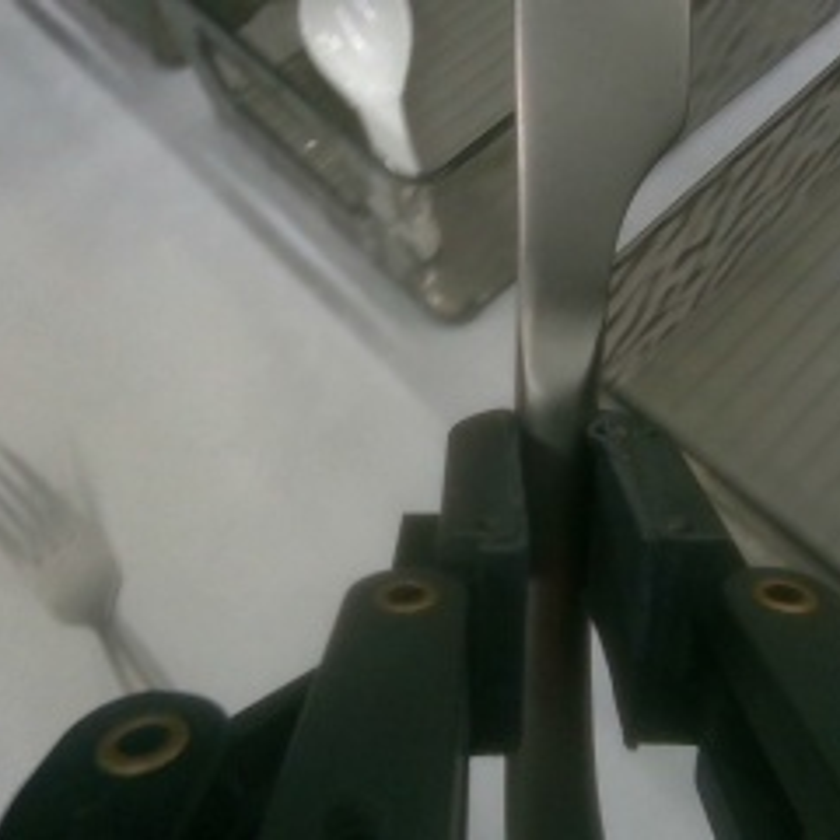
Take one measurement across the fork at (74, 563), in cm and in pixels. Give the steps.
Actual size ≈ 2.7 cm
Edge pixels: (35, 594), (107, 538)
Size in the image = √((107 - 35)² + (594 - 538)²) = 91 px
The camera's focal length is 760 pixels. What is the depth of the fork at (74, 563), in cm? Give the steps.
Distance = focal length · actual size / size in the image = 760 · 2.7 / 91 = 22.5 cm
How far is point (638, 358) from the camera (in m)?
0.24
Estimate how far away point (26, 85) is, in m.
0.32
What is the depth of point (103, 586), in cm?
23.8
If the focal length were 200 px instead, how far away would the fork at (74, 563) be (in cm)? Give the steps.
Distance = focal length · actual size / size in the image = 200 · 2.7 / 91 = 5.9 cm
